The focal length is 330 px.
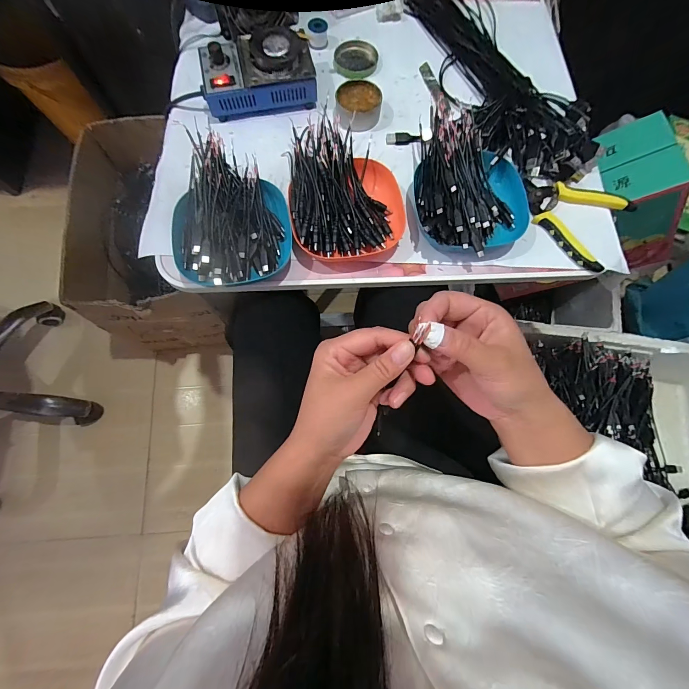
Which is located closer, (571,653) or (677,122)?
(571,653)

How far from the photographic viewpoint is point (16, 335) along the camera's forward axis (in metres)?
0.865

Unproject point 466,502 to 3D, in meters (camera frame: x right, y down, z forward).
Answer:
(0.103, 0.134, 0.283)

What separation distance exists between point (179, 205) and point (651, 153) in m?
0.746

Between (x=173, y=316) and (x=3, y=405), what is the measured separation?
1.522 ft

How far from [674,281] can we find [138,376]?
1323 millimetres

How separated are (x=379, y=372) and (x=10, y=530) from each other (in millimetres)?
1068

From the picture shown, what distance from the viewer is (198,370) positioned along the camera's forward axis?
908 mm

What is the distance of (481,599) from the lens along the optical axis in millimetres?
208

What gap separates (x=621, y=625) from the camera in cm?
18.1

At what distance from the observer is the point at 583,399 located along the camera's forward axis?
57.1cm

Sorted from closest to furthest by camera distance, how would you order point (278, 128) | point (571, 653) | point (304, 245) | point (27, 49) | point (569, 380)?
point (571, 653) < point (304, 245) < point (278, 128) < point (569, 380) < point (27, 49)

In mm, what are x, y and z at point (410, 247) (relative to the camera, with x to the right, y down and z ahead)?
(84, -124, 427)

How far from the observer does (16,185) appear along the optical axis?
1.025m

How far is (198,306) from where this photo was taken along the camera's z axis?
2.345ft

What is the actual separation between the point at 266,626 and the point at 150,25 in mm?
849

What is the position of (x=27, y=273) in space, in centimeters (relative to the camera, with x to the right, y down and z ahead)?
(-102.7, -23.1, 108.3)

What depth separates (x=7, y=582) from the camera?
0.783m

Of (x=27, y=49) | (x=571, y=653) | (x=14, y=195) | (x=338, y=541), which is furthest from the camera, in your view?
(x=14, y=195)

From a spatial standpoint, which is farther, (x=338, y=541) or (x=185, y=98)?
(x=185, y=98)

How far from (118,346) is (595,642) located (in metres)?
1.070

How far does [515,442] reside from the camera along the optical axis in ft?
0.952
